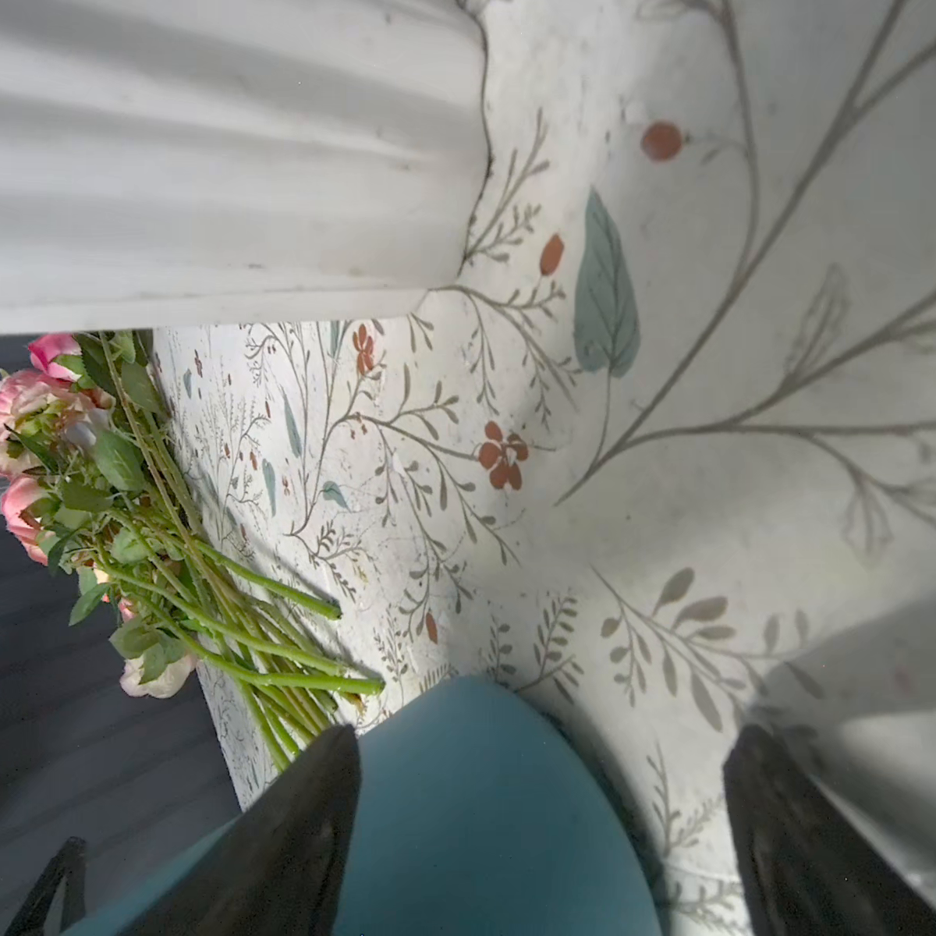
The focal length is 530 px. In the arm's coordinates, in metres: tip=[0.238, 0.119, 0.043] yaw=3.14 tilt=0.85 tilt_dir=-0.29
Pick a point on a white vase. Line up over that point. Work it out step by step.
White vase: pixel (90, 164)
Spot straight below the gripper: (646, 672)
Error right in the picture ≈ -0.047 m
Error up in the picture ≈ 0.092 m
Picture right, in the arm's axes = (cos(yaw), sin(yaw)) = (cos(3.14), sin(3.14)) = (-1.000, 0.002)
Picture up, in the arm's axes = (-sin(yaw), cos(yaw)) = (-0.002, -1.000)
Move = error right * picture right + error up * picture up = -0.047 * (-1.000, 0.002) + 0.092 * (-0.002, -1.000) = (0.047, -0.092) m
Goal = tip + move = (0.238, 0.119) + (0.047, -0.092) = (0.285, 0.027) m
Distance to move = sqrt(0.047^2 + (-0.092)^2) = 0.103 m
Lined up before the move (within 0.02 m)? 0.103 >= 0.02, so no
